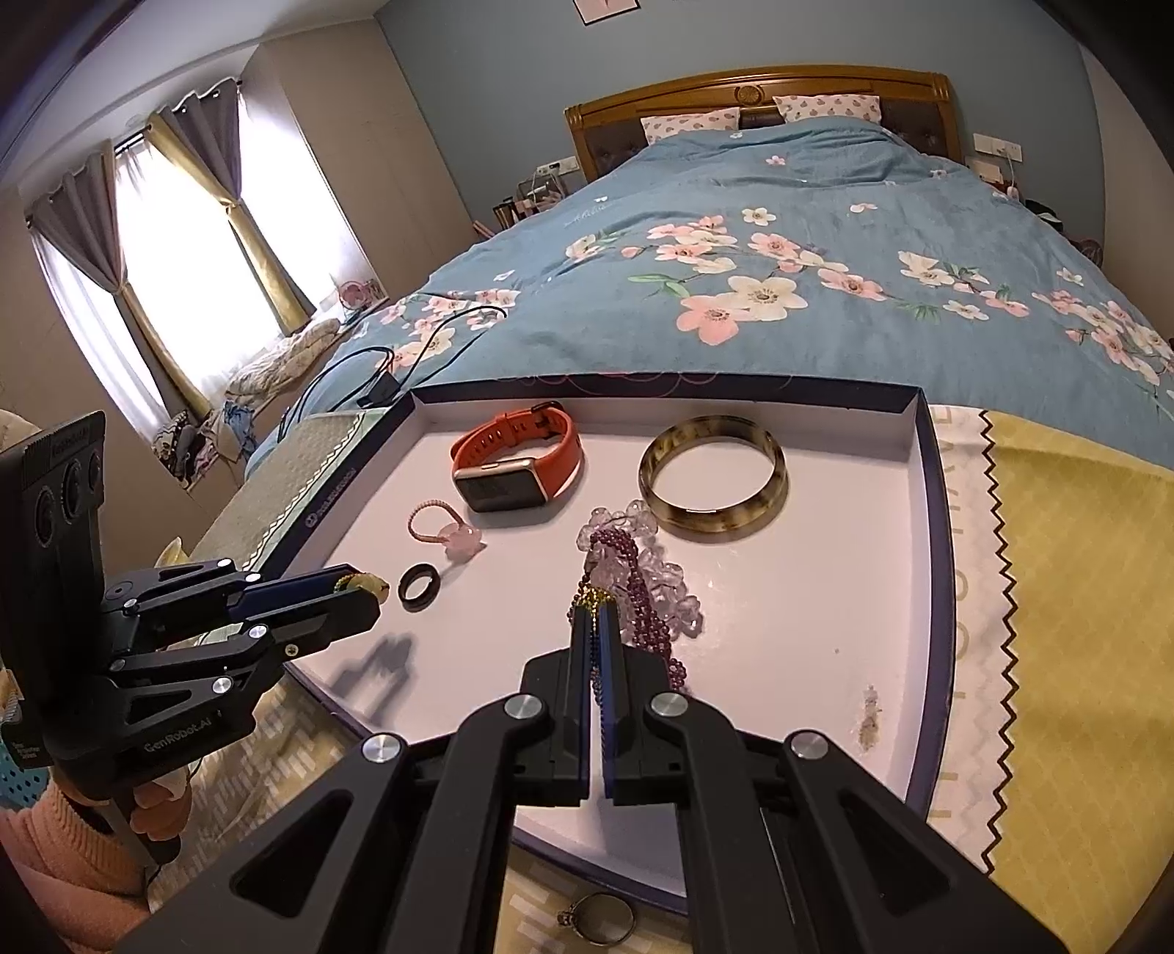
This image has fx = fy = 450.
**Question:** Sweeping sideways from the photo's centre, which direction gets you to the tray located at [829, 607] before you hit the edge, left or right?
[A] right
[B] left
**Answer:** A

**Question:** From which side should air be blown at the tray located at [829, 607] to move it toward the photo's middle, right or left?
[A] right
[B] left
**Answer:** A

